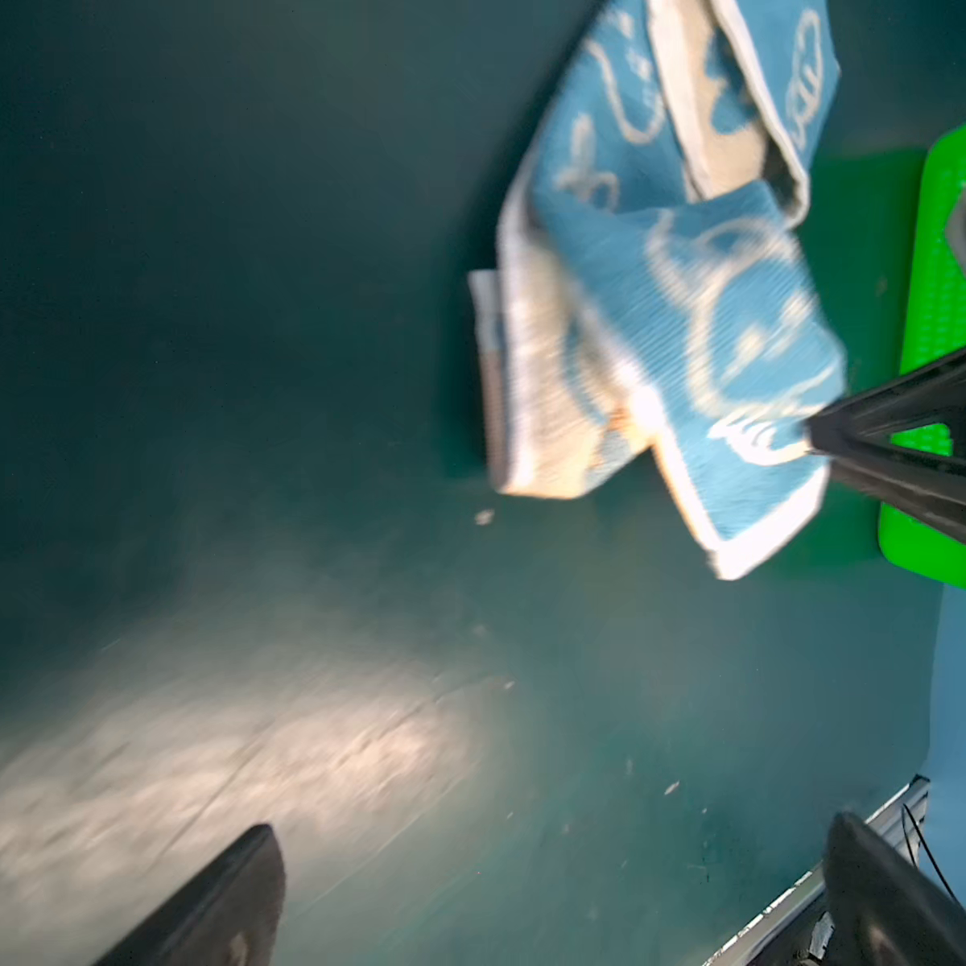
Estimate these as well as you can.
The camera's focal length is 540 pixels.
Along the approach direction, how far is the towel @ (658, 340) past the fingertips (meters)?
0.108 m.

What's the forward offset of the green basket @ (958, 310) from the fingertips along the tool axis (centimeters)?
32.4 cm.

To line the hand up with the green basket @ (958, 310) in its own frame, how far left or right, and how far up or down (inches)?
Right 11.3 in, up 1.2 in.

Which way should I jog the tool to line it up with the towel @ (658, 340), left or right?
Right.

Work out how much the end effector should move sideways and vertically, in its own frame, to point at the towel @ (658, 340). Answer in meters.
Right 0.035 m, up 0.054 m.

